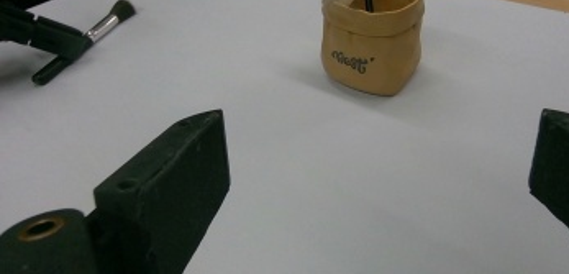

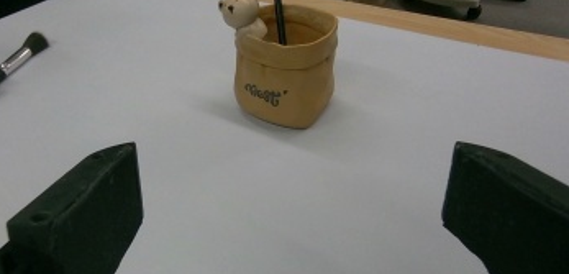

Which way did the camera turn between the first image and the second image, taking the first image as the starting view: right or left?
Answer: right
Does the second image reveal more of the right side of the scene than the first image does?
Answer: yes
